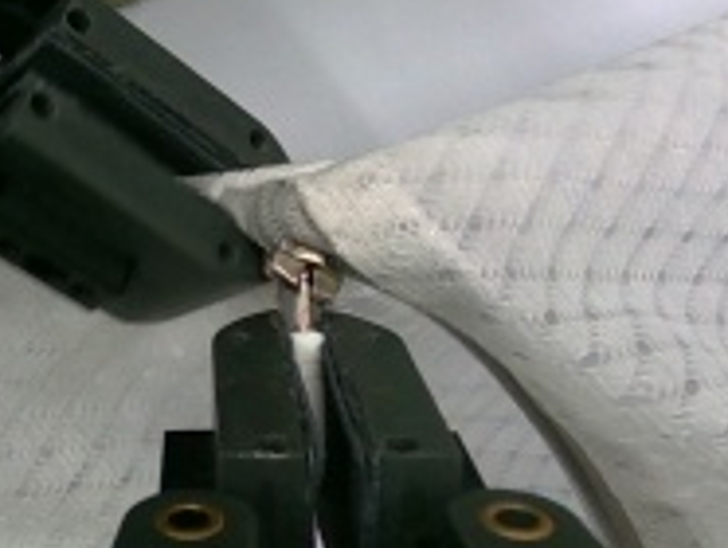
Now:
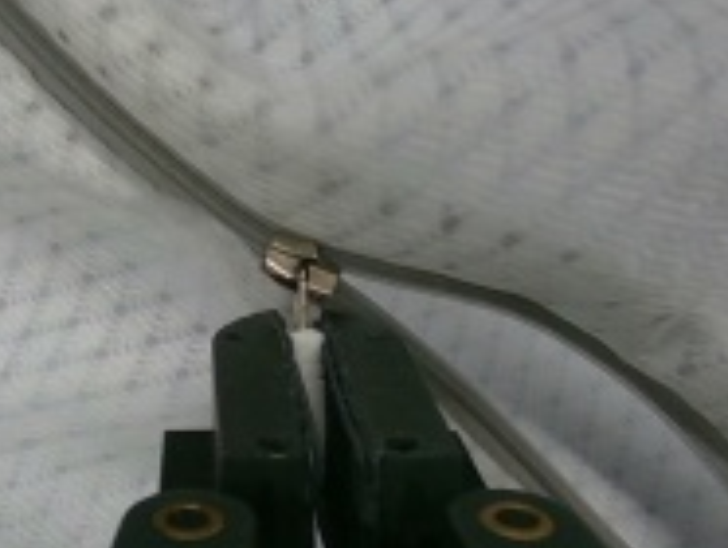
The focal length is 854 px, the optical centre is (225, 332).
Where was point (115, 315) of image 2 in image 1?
out of view
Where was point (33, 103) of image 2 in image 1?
out of view
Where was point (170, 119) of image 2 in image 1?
out of view
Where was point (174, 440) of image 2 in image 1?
on the gripper
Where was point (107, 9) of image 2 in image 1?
out of view
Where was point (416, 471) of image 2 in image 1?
on the gripper
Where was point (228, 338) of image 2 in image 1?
on the gripper
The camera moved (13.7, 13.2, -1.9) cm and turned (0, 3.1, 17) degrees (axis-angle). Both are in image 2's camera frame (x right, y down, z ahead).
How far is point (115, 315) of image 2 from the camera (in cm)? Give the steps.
In image 1: out of view, so can't triangulate
Depth by eye ≈ 11.7 cm
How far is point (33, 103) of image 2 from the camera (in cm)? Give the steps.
In image 1: out of view, so can't triangulate
Depth by eye ≈ 12.6 cm
